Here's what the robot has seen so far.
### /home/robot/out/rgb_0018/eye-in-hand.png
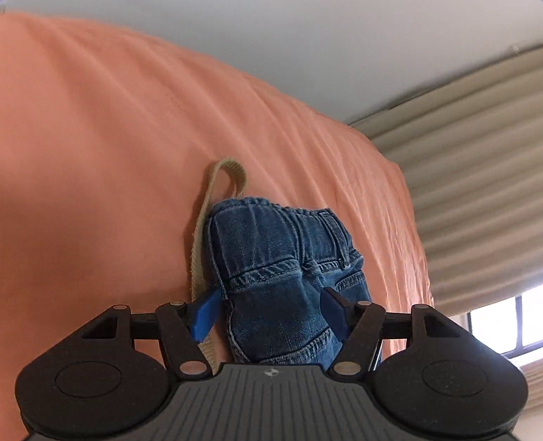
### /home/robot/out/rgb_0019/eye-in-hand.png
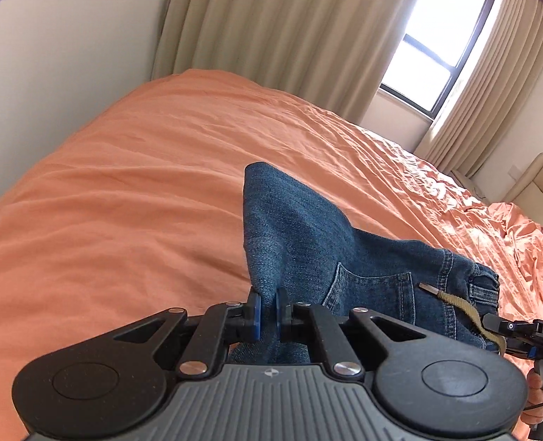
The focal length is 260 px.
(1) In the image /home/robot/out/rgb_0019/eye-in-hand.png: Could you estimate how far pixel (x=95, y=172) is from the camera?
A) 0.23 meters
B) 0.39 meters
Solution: B)
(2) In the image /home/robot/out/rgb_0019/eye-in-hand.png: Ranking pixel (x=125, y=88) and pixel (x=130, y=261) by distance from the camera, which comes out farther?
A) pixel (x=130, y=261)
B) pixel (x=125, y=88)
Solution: B)
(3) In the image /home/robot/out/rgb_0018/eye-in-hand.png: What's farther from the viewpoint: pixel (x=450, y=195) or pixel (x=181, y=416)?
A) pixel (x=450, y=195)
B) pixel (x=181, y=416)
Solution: A)
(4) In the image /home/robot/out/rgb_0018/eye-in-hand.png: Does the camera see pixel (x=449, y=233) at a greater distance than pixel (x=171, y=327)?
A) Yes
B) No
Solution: A)
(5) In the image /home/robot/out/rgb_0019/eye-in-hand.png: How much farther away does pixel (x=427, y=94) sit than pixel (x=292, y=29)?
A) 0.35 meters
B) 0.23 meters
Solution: A)
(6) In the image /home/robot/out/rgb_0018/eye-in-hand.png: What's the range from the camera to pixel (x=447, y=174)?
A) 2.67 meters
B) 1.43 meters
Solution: B)
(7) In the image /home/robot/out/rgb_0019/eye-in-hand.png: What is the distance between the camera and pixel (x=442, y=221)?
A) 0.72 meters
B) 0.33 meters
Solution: A)
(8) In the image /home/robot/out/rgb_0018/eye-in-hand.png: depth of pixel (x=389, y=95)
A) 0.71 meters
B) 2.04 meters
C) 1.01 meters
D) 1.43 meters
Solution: D)
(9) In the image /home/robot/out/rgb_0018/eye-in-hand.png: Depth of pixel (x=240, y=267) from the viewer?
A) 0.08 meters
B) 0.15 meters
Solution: B)
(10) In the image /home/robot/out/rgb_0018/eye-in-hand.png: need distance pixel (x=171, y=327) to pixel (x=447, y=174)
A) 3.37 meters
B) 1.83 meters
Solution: B)
